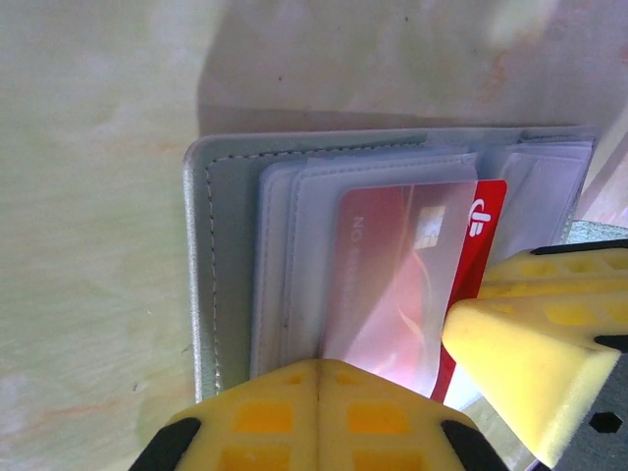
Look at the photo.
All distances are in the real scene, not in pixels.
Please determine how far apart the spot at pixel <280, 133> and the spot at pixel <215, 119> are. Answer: Approximately 0.013 m.
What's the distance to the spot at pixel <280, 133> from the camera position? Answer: It's about 0.073 m away.
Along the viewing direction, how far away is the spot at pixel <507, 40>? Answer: Maybe 0.103 m.
